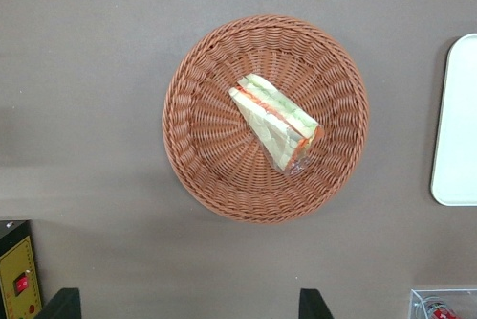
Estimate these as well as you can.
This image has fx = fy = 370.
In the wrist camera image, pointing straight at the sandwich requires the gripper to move up.
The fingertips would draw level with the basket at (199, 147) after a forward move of 42 cm.
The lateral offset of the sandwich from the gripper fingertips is 9 cm right.
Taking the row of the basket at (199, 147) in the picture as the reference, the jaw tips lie below it.
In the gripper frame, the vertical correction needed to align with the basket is 3 cm up.
